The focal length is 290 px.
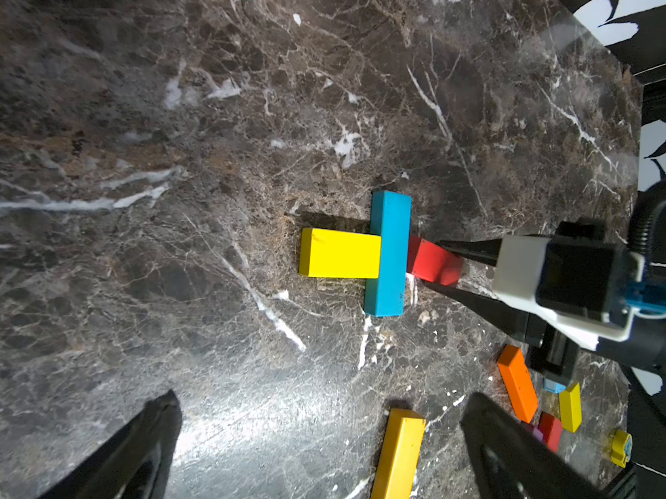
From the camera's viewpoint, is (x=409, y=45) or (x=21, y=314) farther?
(x=409, y=45)

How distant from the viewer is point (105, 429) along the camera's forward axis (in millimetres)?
142

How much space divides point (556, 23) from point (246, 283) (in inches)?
20.03

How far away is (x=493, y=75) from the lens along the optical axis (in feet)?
1.04

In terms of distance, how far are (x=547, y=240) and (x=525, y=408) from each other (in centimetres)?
30.4

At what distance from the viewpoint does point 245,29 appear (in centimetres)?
17.1

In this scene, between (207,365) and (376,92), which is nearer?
(207,365)

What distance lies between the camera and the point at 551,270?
0.14 m

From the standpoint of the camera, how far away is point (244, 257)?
0.18m

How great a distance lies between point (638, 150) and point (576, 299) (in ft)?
2.33

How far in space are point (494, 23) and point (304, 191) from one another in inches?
11.61

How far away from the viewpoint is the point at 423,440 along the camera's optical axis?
11.00 inches

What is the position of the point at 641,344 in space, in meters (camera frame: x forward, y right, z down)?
(0.181, 0.179, 0.051)

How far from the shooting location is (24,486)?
0.414ft

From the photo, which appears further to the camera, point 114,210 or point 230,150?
point 230,150

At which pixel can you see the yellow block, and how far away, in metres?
(338, 254), 0.199 metres

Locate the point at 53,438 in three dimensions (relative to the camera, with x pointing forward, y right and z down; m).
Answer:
(0.131, -0.133, 0.084)

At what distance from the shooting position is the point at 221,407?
174 mm
